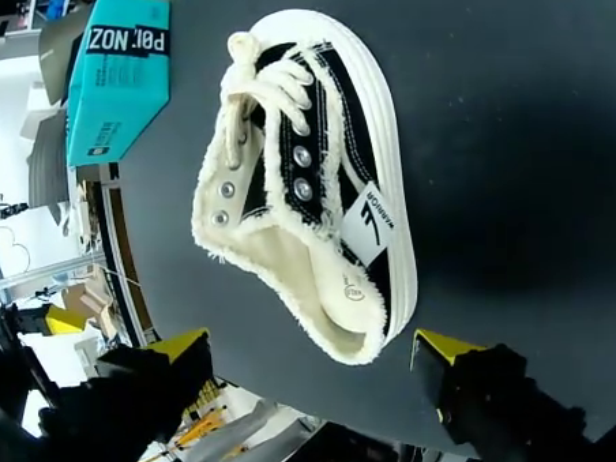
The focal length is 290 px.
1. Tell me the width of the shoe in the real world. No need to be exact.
0.13 m
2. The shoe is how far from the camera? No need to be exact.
0.13 m
